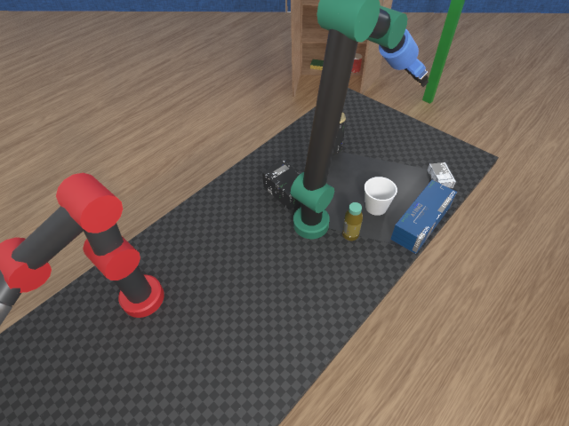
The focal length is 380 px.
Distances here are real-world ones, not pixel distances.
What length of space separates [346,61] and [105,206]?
481mm

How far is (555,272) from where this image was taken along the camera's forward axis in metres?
1.687

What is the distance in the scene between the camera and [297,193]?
908 mm

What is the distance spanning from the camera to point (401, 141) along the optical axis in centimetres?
122.3

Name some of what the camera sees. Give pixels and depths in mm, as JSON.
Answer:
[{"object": "cup", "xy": [379, 192], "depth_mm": 1055}, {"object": "box", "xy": [441, 174], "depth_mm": 1091}]

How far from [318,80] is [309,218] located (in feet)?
6.416

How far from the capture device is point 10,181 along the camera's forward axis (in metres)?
2.144

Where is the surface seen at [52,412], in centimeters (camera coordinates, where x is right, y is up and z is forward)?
(-45.9, -39.4, 76.1)

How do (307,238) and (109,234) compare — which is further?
(307,238)

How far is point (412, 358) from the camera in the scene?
147.9cm

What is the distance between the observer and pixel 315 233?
0.978 meters

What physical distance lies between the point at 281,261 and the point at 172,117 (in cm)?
181.2

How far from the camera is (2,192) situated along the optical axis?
209.5 centimetres

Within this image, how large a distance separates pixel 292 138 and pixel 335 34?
59.9 cm

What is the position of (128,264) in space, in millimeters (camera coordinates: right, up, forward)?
(-302, -99, 745)

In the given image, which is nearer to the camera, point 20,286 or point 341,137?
point 20,286

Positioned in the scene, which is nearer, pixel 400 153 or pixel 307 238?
pixel 307 238

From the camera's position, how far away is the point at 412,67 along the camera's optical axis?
0.930 m
